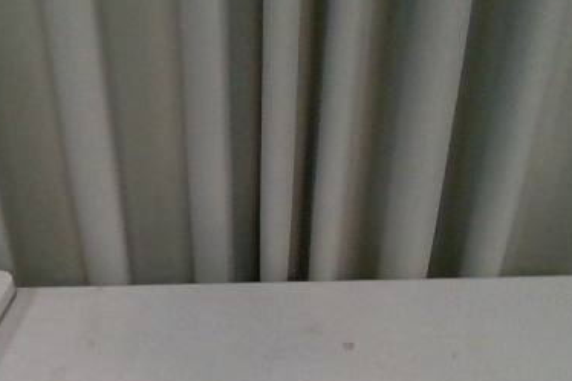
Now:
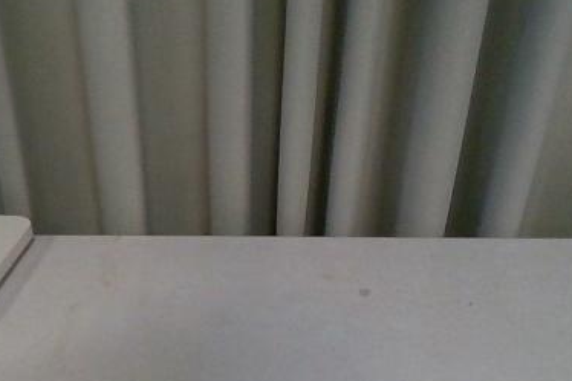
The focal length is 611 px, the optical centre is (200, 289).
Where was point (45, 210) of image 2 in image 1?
[27, 258]
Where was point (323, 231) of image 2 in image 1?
[307, 274]
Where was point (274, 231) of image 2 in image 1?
[258, 276]
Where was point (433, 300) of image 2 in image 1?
[417, 352]
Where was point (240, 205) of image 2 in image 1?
[223, 250]
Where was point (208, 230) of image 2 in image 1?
[192, 272]
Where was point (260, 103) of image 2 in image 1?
[240, 150]
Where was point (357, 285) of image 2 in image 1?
[341, 337]
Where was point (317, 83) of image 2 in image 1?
[296, 130]
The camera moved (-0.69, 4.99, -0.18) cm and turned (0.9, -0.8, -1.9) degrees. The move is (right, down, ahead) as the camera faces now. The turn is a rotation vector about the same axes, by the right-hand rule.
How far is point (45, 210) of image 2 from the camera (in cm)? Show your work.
In image 1: (27, 258)
Lens distortion: small
Corrected for the turn = (27, 258) rotated by (-0.9, 0.8, 1.9) degrees = (37, 262)
Parallax in y = 262 - 210 = 52 px
Pixels from centre = 262 - 289 = -27 px
Depth = (focal length × move down - pixels from centre × move ahead) / parallax = (611 × 4.99 - (-27) × (-0.18)) / 52 = (3048.89 - 4.86) / 52 = 3044.03 / 52 = 58.5 cm
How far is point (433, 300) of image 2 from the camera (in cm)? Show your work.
In image 1: (417, 352)
Lens distortion: small
Corrected for the turn = (417, 352) rotated by (-0.9, 0.8, 1.9) degrees = (425, 369)
Parallax in y = 369 - 300 = 69 px
Pixels from centre = 369 - 289 = 80 px
Depth = (focal length × move down - pixels from centre × move ahead) / parallax = (611 × 4.99 - 80 × (-0.18)) / 69 = (3048.89 - (-14.4)) / 69 = 3063.29 / 69 = 44.4 cm
